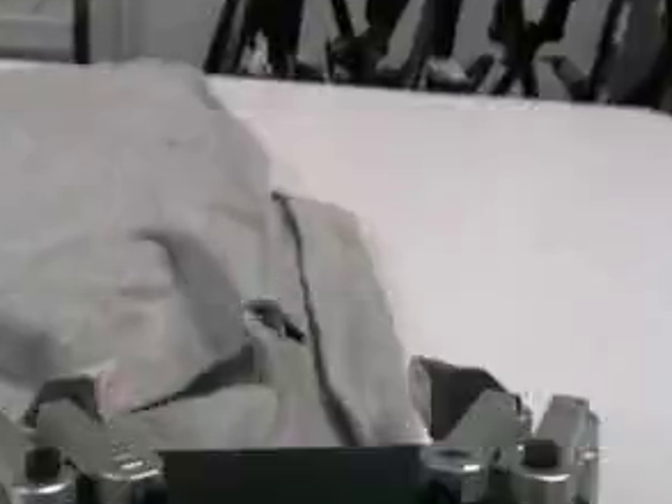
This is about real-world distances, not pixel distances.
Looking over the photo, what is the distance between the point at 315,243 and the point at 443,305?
0.200 feet

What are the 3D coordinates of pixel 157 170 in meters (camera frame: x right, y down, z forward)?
(-0.095, -0.043, 0.392)

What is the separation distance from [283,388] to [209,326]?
0.125 ft

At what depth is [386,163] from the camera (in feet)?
1.475

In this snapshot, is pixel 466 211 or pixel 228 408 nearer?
pixel 228 408

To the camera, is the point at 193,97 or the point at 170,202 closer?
the point at 170,202

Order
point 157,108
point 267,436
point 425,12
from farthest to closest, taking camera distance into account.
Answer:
1. point 425,12
2. point 157,108
3. point 267,436

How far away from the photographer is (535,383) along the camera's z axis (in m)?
0.284

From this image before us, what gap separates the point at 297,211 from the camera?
1.168 ft

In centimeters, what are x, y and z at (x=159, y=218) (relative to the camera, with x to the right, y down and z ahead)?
(-8.2, -1.5, 34.2)

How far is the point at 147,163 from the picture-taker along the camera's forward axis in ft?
1.311

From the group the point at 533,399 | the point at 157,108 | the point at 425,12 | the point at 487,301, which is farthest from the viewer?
the point at 425,12

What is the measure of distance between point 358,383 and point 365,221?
0.421 feet

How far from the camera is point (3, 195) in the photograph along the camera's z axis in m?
0.352

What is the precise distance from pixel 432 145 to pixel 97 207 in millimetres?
224

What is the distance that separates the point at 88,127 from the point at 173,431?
25.9 cm

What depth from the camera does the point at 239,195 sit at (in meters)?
0.376

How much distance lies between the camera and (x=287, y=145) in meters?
0.452

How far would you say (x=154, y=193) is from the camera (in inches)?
14.54

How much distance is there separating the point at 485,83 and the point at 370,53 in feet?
0.884

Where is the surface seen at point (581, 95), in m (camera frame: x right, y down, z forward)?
(0.390, -0.254, 1.264)

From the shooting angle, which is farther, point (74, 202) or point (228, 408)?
point (74, 202)

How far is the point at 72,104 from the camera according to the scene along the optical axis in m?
0.464
